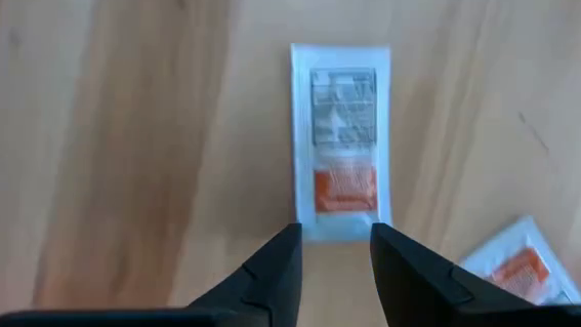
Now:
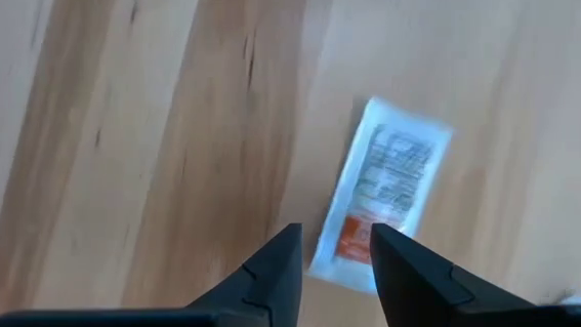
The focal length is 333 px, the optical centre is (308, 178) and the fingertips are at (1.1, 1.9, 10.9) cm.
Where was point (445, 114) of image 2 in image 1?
[380, 35]
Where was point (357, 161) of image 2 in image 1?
[304, 112]
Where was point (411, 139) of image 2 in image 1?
[351, 71]
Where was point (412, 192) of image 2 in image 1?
[370, 125]
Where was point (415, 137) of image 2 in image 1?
[355, 68]
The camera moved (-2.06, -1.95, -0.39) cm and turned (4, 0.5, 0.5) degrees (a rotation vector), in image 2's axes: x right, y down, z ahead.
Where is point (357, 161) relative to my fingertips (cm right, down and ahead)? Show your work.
Same point in image 1: (304, 112)
Lens distortion: small
Without the rotation = (304, 112) rotated by (-4, -0.5, -0.5) degrees = (301, 136)
Shift in x = 301 - 357 = -56 px
Pixels from centre = 301 - 308 = -7 px
Depth = (focal length × move right - pixels from centre × move ahead) / shift = (333 × (-2.06) - (-7) × (-0.39)) / (-56) = (-685.98 - 2.73) / (-56) = -688.71 / (-56) = 12.3 cm
Right of the camera = (x - centre x) × depth / focal length = (357 - 308) × 12.3 / 333 = 1.8 cm
Down from the camera = (y - centre y) × depth / focal length = (161 - 178) × 12.3 / 333 = -0.6 cm
From the fingertips = (right, down, depth) - fingertips = (1.8, -0.6, 12.3) - (1.1, 1.9, 10.9) = (0.7, -2.5, 1.4) cm
Between the fingers? no
